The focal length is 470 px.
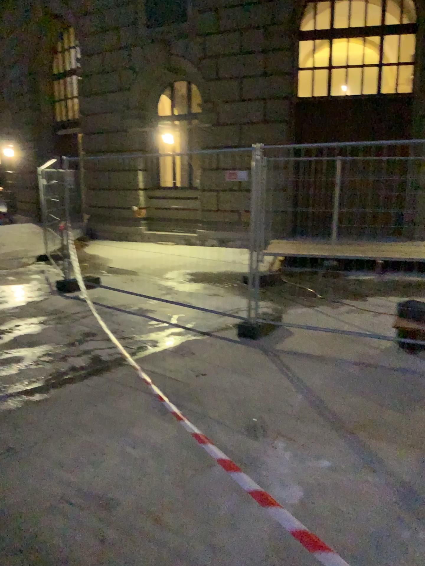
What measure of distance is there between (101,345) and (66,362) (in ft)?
1.72

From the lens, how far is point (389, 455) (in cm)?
276

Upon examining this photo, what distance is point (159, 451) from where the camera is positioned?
9.12 feet

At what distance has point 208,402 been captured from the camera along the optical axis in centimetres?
343

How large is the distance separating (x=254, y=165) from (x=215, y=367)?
2.01 m

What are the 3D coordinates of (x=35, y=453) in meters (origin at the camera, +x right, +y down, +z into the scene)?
(-1.02, 1.03, 2.74)

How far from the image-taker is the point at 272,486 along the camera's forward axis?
2436 mm

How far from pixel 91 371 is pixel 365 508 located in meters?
2.46

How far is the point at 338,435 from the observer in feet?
9.74

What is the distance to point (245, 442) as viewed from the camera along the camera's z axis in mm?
2879

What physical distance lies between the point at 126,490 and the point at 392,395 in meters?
2.14

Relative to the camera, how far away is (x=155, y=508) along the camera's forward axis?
226 centimetres

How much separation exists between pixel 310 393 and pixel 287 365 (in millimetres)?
599

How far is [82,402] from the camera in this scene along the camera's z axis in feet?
11.1

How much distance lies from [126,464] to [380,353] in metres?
2.73

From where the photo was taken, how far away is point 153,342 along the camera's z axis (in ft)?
15.6

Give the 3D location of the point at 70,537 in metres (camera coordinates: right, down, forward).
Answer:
(-0.62, 1.15, 2.08)

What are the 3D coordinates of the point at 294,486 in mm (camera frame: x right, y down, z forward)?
(430, 1090, 2445)
